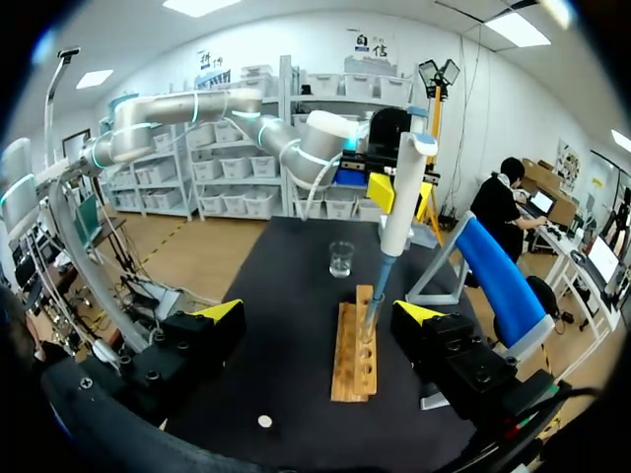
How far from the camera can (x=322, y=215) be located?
215.5cm

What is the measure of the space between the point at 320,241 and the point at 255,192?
1.750 meters

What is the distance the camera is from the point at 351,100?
1542 millimetres

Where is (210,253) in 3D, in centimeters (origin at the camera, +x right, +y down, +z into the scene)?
(-106.0, 23.1, 182.0)

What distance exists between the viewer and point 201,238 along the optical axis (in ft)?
6.619

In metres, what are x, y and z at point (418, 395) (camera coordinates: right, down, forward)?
(0.192, 0.321, 0.272)

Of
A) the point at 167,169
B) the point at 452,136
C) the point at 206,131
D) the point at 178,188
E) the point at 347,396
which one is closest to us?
the point at 347,396

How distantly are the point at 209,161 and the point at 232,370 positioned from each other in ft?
7.170

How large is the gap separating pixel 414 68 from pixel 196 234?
9.268 feet

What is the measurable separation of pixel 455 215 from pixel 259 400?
9.871 feet

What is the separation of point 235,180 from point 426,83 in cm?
225.8

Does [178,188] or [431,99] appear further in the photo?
[178,188]

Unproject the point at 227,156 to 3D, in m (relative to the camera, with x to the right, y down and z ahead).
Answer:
(-1.065, -0.852, 2.130)

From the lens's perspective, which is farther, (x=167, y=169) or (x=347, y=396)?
(x=167, y=169)

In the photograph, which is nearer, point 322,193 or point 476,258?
point 476,258

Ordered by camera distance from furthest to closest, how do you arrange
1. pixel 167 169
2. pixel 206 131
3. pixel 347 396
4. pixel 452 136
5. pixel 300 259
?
pixel 167 169
pixel 452 136
pixel 206 131
pixel 300 259
pixel 347 396

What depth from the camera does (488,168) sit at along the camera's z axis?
2.038 meters

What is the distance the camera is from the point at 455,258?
1.812 metres

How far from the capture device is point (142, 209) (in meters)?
2.429

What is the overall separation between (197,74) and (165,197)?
1.775 m

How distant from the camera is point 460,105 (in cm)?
173.2

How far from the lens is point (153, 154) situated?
1.974 m

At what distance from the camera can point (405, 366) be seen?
1.101 ft
